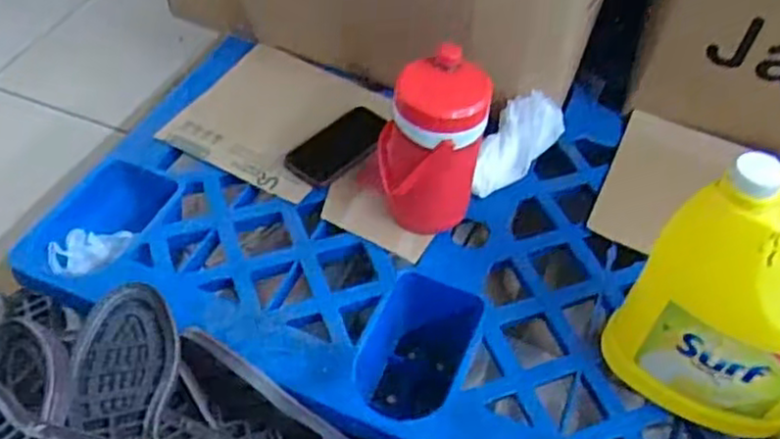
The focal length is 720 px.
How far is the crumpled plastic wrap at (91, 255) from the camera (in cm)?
91.7
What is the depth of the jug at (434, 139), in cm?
84.4
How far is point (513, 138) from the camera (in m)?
0.96
